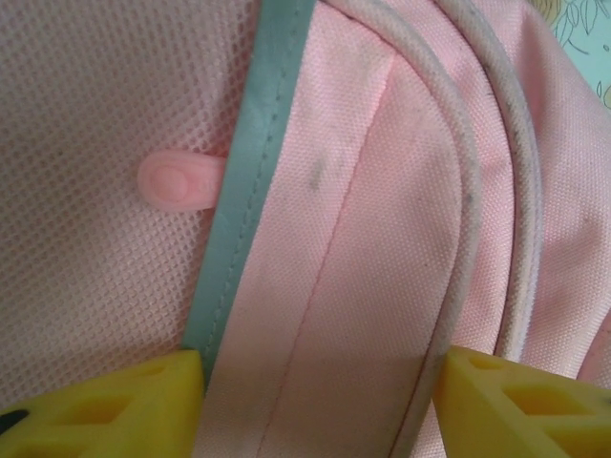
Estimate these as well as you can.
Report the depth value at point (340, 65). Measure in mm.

77 millimeters

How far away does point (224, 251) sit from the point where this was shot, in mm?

77 millimeters

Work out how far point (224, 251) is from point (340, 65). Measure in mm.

46 millimeters

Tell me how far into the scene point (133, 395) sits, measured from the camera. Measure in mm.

69 millimeters

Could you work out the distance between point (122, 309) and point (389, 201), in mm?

63 millimeters

